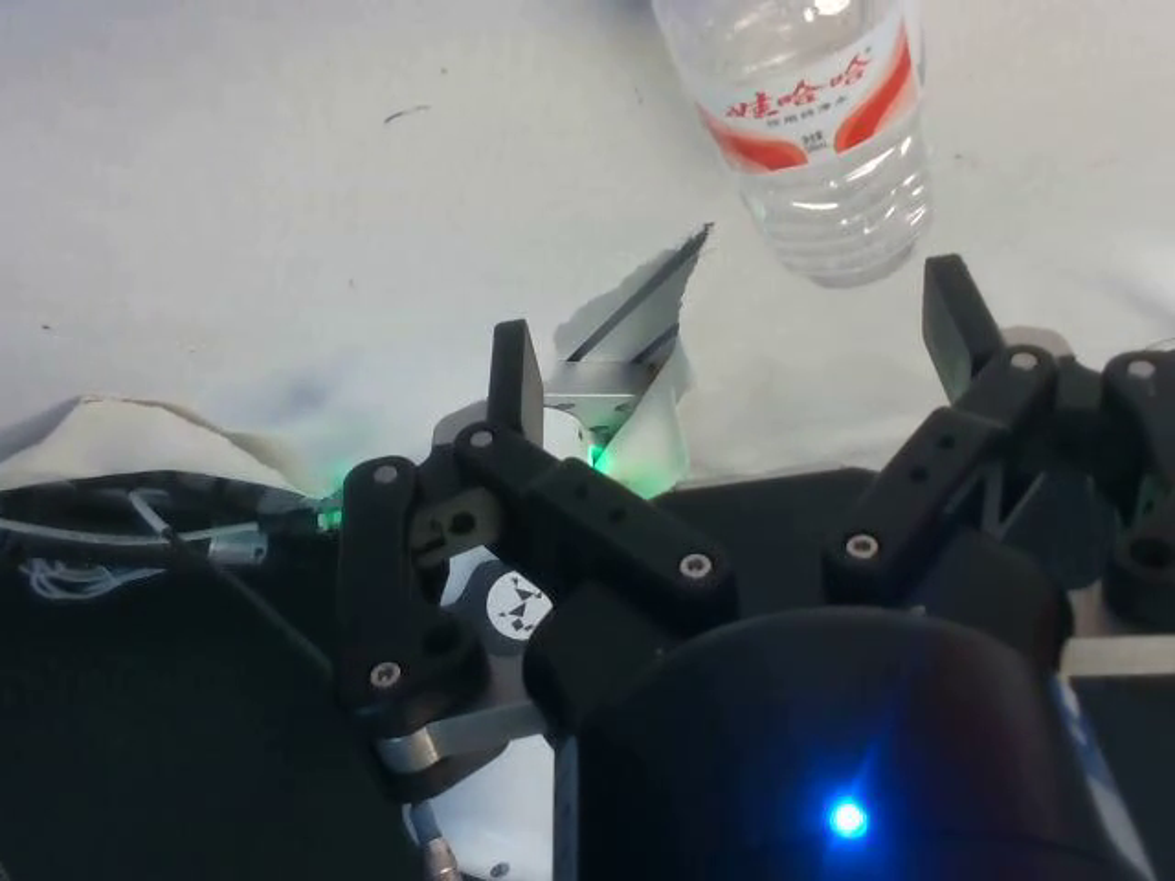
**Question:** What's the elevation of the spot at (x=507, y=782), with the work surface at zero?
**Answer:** It's 21cm up.

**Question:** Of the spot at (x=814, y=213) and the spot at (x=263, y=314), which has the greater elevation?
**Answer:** It's the spot at (x=814, y=213).

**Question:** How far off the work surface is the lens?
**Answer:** It's 22cm up.

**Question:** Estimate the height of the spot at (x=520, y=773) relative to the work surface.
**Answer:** It's 21cm up.

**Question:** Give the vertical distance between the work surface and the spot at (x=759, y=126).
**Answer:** It's 6cm up.

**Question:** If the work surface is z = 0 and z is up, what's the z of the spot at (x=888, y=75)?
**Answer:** It's 6cm up.

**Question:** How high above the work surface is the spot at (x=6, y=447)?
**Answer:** Its height is 0cm.

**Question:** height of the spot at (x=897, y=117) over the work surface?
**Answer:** Its height is 6cm.

